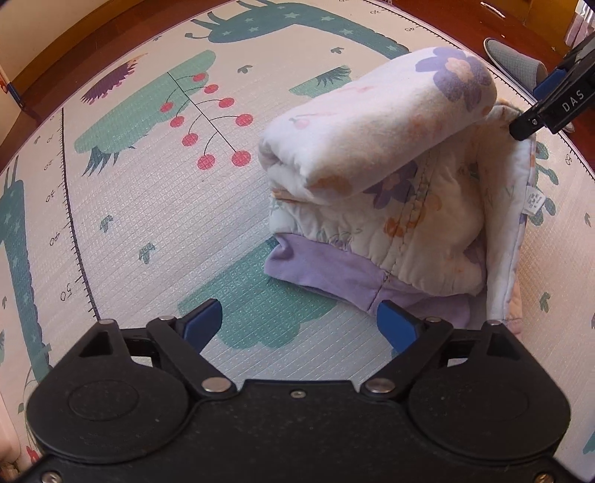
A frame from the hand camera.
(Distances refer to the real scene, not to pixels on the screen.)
Between pixel 232,354 and pixel 386,198, the distance is 19.6 centimeters.
Checking pixel 196,303 against pixel 251,91, the farther from the camera turns out to be pixel 251,91.
Between pixel 386,198 and pixel 243,116, the greater distance from the camera belongs to pixel 243,116.
From where the picture was taken, pixel 232,354 is about 24.4 centimeters away.
